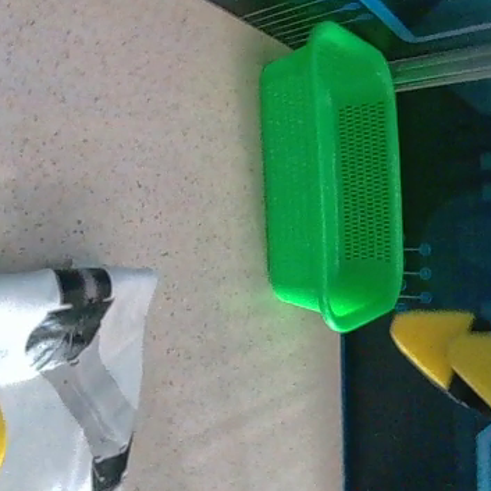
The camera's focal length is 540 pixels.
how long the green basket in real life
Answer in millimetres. Roughly 363 mm
